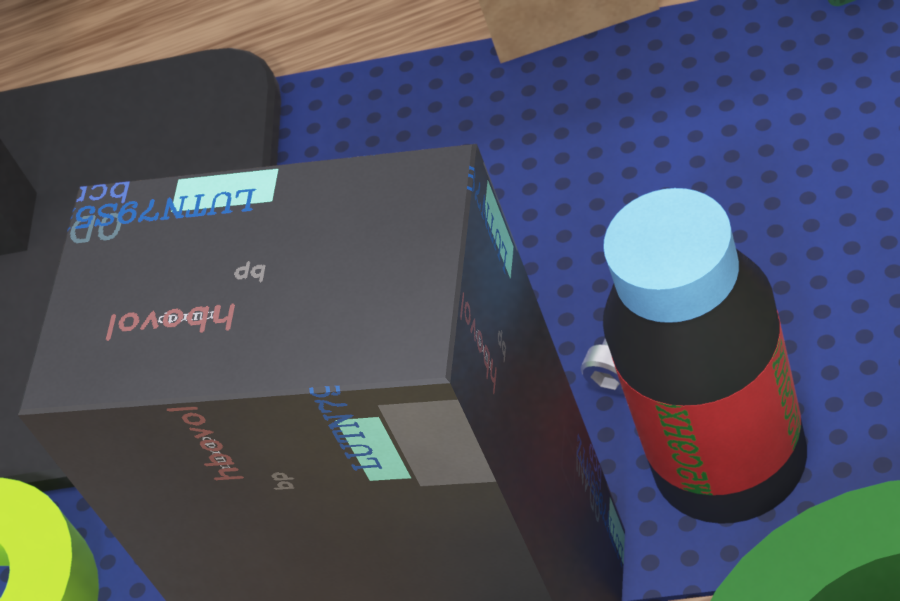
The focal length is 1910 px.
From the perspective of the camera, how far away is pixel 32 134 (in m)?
0.661

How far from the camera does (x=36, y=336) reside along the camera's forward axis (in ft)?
1.978

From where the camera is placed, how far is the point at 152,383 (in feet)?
1.235

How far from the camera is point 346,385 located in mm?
364

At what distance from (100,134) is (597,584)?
268 millimetres

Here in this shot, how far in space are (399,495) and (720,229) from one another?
10.6 cm

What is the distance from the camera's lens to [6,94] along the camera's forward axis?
0.677 meters

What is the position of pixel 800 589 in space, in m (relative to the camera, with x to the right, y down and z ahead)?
(0.081, 0.067, 0.441)

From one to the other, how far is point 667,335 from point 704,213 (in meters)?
0.030

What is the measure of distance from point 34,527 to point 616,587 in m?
0.170

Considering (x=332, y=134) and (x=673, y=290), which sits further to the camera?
(x=332, y=134)

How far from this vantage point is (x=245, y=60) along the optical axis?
0.654 m

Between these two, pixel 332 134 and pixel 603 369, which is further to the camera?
pixel 332 134

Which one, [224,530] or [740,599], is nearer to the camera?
[224,530]

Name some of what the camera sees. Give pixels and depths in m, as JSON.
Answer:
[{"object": "bottle", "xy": [702, 359], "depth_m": 0.454}]

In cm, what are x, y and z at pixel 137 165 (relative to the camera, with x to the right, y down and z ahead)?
(-10.4, -4.5, 63.7)

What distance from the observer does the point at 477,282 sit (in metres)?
0.384

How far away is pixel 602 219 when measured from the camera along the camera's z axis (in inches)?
22.96
